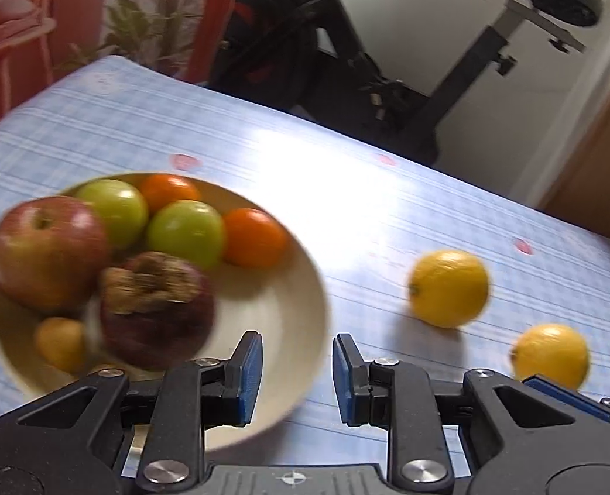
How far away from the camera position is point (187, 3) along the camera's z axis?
0.85m

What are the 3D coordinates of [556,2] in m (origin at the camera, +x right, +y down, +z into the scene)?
(0.507, -0.485, 0.668)

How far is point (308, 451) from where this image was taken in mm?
210

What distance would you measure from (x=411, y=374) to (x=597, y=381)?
330mm

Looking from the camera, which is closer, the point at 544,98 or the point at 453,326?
the point at 453,326

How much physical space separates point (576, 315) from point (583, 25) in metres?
0.72

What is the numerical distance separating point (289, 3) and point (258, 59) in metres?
0.18

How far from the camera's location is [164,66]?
928 millimetres

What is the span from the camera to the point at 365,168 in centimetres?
43.7

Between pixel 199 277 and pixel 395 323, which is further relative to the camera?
pixel 395 323

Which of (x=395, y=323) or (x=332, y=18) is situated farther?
(x=332, y=18)

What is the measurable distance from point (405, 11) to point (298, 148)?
0.97 meters

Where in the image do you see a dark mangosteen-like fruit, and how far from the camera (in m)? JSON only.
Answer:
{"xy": [155, 311], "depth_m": 0.179}

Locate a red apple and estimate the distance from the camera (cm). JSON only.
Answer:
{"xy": [50, 253], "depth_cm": 17.7}

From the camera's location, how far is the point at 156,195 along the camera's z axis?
262 mm

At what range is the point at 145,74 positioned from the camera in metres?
0.46

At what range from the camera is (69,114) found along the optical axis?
353 millimetres

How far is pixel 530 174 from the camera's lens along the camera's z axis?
3.459ft

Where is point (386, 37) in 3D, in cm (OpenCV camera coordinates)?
(24.8, -63.0, 119.2)
